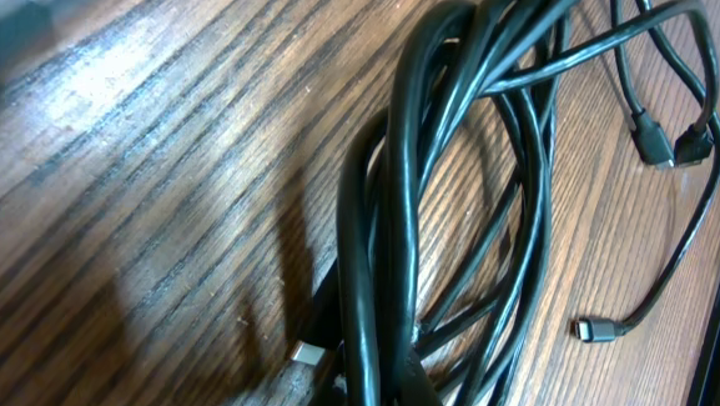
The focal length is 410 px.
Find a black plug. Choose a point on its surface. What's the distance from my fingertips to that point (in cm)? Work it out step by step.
Where the fingertips would meet: at (381, 367), depth ≈ 9.5 cm
Black plug: at (693, 143), depth ≈ 23.2 cm
Forward = object depth - fingertip depth = 23.2 - 9.5 = 13.7 cm
Right of the fingertips ≈ 17.9 cm
Down from the fingertips ≈ -8.0 cm
Straight-line distance = √(forward² + right² + down²) = √(13.7² + 17.9² + (-8.0)²) = 23.9 cm
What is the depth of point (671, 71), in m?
0.241
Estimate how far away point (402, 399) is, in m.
0.067
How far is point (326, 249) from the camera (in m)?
0.109
